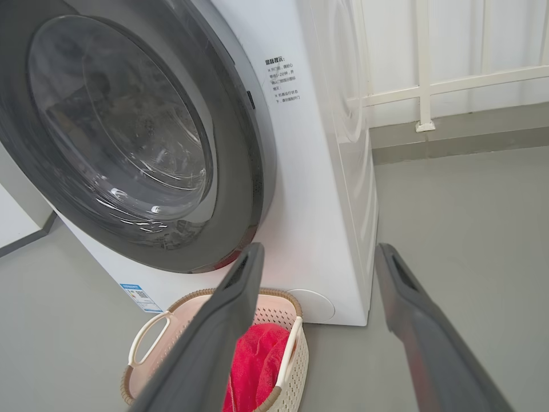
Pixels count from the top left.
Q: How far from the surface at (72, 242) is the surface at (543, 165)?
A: 204.4 centimeters
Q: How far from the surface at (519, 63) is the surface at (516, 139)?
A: 30.7 centimeters
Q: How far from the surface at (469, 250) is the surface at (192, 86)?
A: 69.1 centimeters
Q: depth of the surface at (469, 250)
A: 63.7 centimeters
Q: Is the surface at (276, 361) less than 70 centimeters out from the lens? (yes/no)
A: Yes
